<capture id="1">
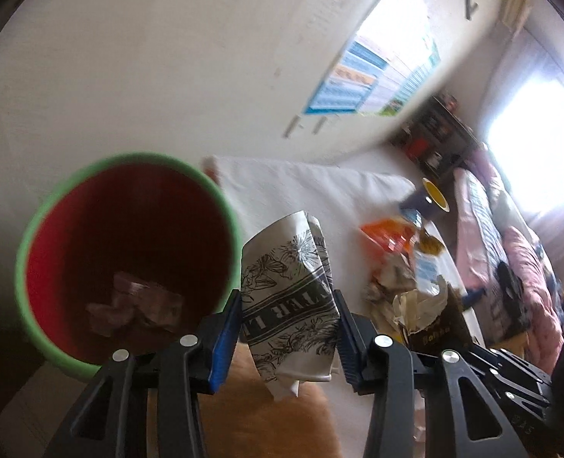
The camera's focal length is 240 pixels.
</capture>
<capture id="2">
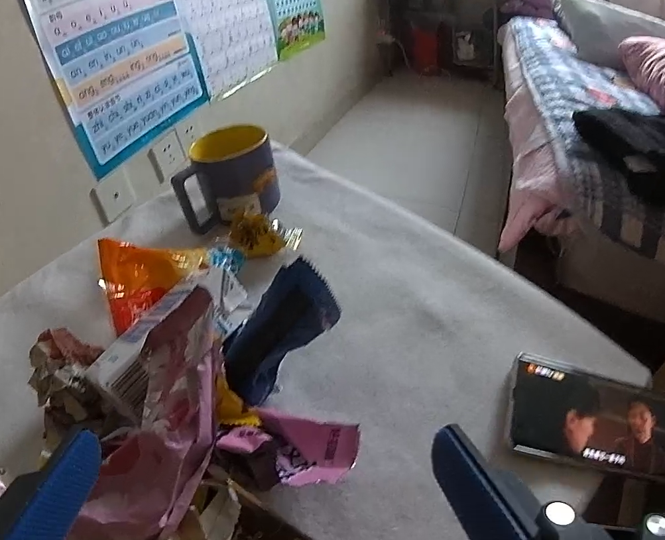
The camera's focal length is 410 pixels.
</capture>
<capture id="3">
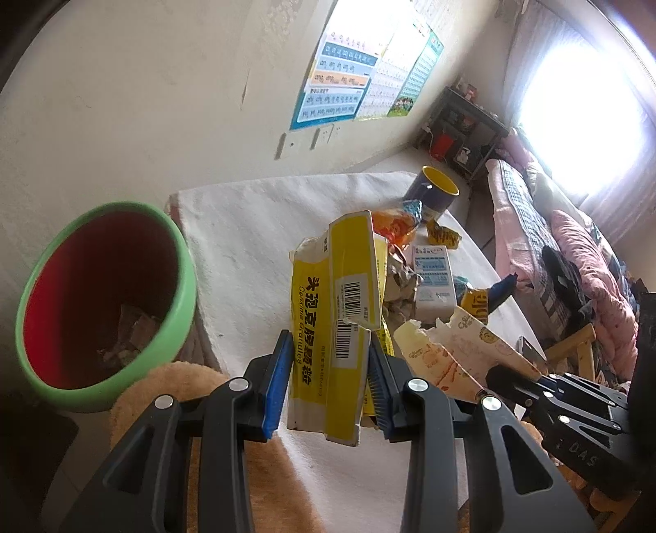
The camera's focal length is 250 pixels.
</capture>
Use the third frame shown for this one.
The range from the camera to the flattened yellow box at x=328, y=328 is 11 centimetres.
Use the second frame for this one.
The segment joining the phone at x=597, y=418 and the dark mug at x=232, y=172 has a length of 37 centimetres.
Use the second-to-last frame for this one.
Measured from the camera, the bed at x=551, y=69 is 72 centimetres away.
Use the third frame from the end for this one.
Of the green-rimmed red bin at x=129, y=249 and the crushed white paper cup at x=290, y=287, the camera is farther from the green-rimmed red bin.
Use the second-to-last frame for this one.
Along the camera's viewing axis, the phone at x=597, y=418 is 23 centimetres out.
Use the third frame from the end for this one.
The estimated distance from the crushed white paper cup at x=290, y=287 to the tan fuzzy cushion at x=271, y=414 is 7 centimetres.
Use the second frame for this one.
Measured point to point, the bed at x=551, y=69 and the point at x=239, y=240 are 79 centimetres apart.
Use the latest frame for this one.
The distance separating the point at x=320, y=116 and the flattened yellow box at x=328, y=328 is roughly 78 centimetres.
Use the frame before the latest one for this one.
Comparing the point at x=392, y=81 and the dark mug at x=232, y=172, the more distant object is the point at x=392, y=81.
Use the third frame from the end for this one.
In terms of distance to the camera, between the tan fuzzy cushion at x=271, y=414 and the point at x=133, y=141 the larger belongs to the point at x=133, y=141.
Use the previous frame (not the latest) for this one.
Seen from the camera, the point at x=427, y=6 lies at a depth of 199 centimetres.
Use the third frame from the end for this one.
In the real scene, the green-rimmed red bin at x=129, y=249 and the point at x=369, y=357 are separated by 37 centimetres, point to point.
